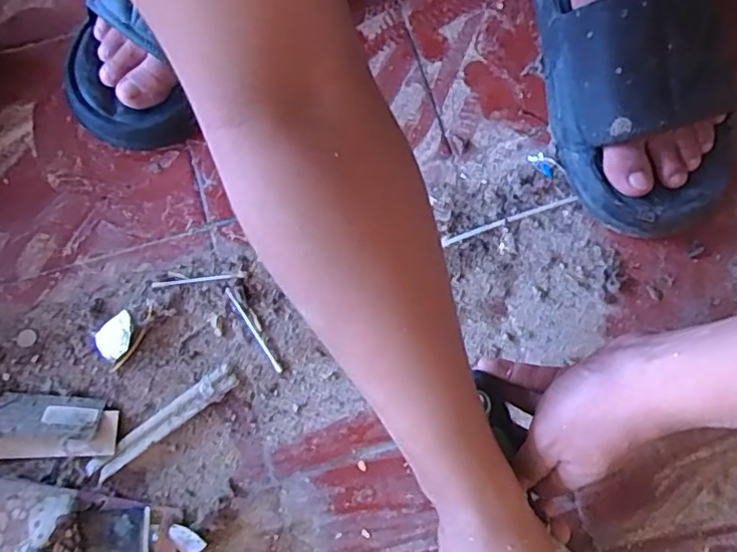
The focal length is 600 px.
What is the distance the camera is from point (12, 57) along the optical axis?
506 millimetres

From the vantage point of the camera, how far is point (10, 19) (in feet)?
1.673

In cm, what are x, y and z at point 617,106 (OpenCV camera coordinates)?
(17.4, -11.8, 42.0)

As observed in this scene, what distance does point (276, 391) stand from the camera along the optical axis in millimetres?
441

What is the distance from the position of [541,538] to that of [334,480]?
15.1 cm

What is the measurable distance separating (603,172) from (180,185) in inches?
12.85

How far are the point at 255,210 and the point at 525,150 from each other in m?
0.288

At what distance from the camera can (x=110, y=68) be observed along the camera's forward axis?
45.7 centimetres

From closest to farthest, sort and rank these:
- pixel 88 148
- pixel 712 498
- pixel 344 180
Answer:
1. pixel 344 180
2. pixel 712 498
3. pixel 88 148

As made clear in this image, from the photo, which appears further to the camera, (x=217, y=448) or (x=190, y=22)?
(x=217, y=448)

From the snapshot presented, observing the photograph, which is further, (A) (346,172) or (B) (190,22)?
(A) (346,172)

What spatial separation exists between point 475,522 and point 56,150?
16.54 inches

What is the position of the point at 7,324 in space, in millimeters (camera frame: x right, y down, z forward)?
(-271, 37, 451)

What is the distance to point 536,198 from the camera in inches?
18.45

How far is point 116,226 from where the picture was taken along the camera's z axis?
0.469 metres

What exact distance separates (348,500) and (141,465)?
14.9 cm

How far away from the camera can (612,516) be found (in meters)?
0.416

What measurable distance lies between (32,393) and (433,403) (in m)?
0.308

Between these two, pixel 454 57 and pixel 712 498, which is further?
pixel 454 57

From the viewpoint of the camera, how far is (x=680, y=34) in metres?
0.408

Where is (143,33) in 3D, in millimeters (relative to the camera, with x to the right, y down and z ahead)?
(-161, -173, 429)

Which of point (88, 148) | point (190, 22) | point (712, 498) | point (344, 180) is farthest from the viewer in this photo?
point (88, 148)

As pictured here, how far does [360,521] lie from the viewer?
41.9cm
